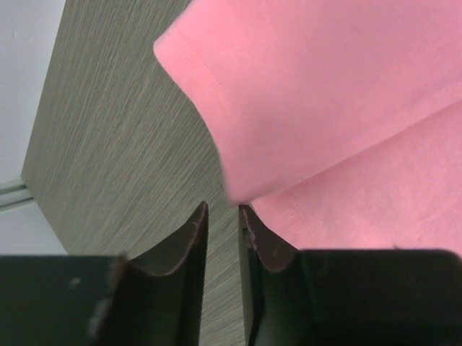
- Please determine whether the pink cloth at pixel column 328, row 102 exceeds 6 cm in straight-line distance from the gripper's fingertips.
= yes
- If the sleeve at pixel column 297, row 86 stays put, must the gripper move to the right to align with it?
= yes
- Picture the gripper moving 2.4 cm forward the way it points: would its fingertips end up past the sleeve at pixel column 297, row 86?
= no
